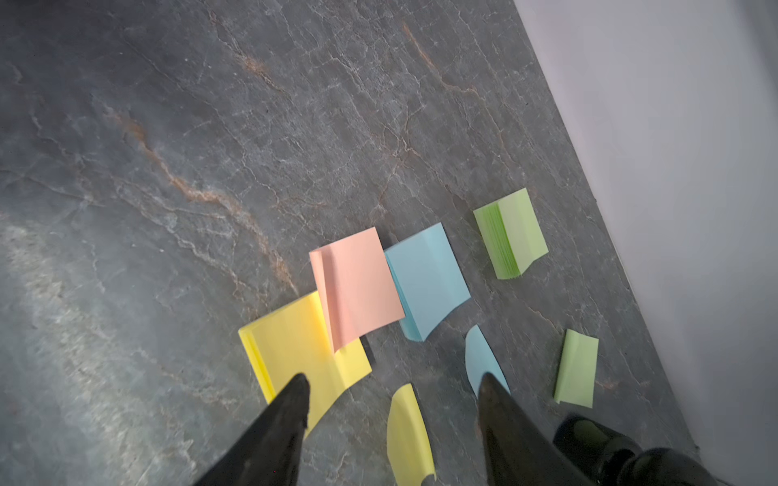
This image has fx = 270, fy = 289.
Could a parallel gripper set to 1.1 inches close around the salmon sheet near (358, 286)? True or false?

false

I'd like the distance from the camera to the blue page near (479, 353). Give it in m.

0.277 metres

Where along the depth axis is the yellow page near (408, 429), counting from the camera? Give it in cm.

24.1 centimetres

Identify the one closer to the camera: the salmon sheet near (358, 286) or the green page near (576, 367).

the salmon sheet

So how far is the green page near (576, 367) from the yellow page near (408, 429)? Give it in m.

0.219 metres

